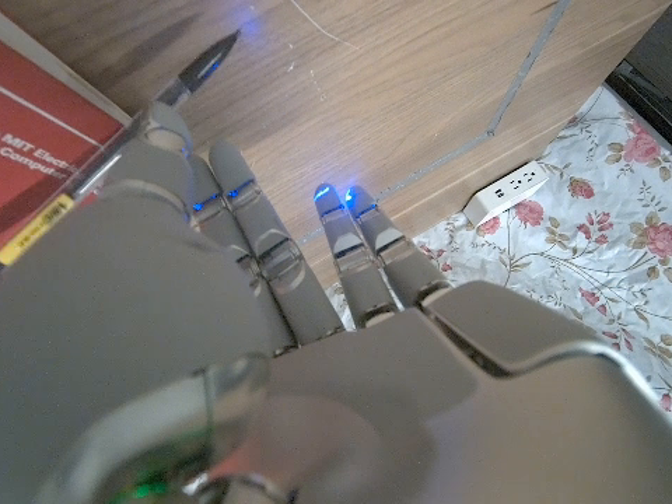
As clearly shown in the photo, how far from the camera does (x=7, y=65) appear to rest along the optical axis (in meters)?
0.092

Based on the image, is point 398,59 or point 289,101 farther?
point 398,59

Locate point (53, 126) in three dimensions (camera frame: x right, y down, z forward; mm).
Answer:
(-104, -43, 112)

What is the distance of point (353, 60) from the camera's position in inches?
8.29

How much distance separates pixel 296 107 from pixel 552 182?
647mm

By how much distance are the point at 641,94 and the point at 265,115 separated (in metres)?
1.971

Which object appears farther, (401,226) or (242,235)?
(401,226)

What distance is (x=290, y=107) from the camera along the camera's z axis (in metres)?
0.214

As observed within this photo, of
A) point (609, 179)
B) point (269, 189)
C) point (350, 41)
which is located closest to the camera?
point (350, 41)

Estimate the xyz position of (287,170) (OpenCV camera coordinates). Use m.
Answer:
(-0.042, -0.064, 0.266)

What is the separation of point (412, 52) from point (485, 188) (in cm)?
44.1

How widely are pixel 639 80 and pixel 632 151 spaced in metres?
1.293

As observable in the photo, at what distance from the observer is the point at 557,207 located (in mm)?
658

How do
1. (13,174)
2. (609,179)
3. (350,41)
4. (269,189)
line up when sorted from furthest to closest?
(609,179)
(269,189)
(350,41)
(13,174)

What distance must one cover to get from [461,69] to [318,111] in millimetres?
140

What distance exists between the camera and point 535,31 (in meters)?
0.290

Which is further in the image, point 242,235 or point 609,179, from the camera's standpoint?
point 609,179

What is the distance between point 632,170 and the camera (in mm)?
600

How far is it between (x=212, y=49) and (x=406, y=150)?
0.771ft

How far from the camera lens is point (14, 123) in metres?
0.104

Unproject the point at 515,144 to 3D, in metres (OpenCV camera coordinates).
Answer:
(0.283, -0.155, 0.514)

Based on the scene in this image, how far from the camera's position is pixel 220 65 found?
16.5 cm

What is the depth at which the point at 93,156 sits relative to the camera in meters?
0.128
